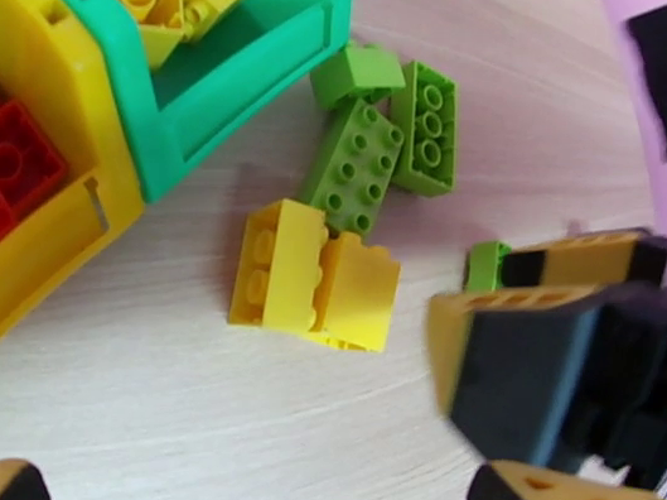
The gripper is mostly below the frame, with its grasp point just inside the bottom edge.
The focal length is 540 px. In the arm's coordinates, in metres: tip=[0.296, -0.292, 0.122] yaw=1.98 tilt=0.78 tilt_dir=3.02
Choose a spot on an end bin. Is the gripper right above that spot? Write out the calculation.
End bin: at (250, 82)
Where the gripper would land: (123, 409)
Offset right in the image: about 0.032 m
Offset up in the image: about 0.119 m
Image right, in the arm's axes = (cos(yaw), sin(yaw)) = (cos(1.98), sin(1.98)) = (-0.398, 0.917)
Image up, in the arm's axes = (-sin(yaw), cos(yaw)) = (-0.917, -0.398)
Move = offset right * image right + offset up * image up = 0.032 * (-0.398, 0.917) + 0.119 * (-0.917, -0.398) = (-0.122, -0.018) m
Target = tip + move = (0.296, -0.292) + (-0.122, -0.018) = (0.174, -0.310) m
Length of the move = sqrt((-0.122)^2 + (-0.018)^2) = 0.123 m
Lined up (within 0.02 m)? 0.123 >= 0.02, so no
